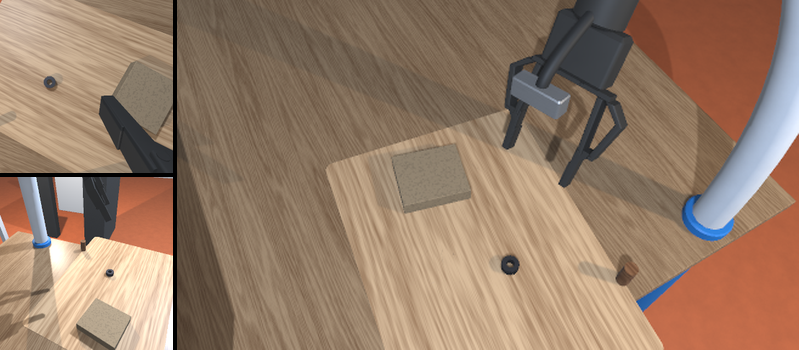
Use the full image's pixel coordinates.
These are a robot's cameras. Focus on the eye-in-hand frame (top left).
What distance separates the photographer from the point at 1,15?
13.59 inches

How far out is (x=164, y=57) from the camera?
1.417 ft

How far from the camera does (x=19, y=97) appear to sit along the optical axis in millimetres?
360

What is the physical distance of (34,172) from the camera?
37.2 cm

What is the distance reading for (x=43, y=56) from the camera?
1.219 feet

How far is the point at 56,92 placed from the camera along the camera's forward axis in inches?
14.94

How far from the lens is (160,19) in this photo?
43.2cm
